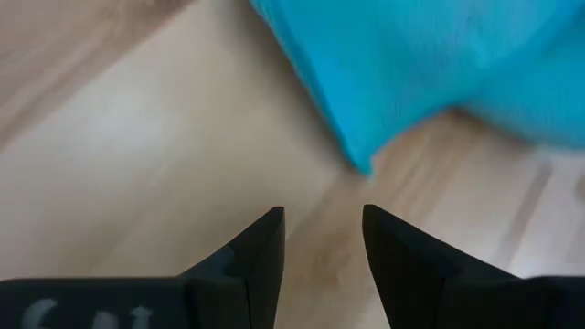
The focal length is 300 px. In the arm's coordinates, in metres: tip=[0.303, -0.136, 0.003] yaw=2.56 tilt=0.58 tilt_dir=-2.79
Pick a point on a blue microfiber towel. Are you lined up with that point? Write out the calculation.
Blue microfiber towel: pixel (397, 58)
Going straight down, the gripper lands at: (311, 217)
Gap right in the picture: about 0.028 m
Gap up in the picture: about 0.061 m
Picture right, in the arm's axes = (cos(yaw), sin(yaw)) = (cos(2.56), sin(2.56)) = (-0.836, 0.549)
Picture up, in the arm's axes = (-sin(yaw), cos(yaw)) = (-0.549, -0.836)
Move = gap right * picture right + gap up * picture up = 0.028 * (-0.836, 0.549) + 0.061 * (-0.549, -0.836) = (-0.057, -0.036) m
New position = tip + move = (0.303, -0.136) + (-0.057, -0.036) = (0.246, -0.172) m
Distance to move = sqrt((-0.057)^2 + (-0.036)^2) = 0.067 m
Lined up (within 0.02 m)? 0.067 >= 0.02, so no
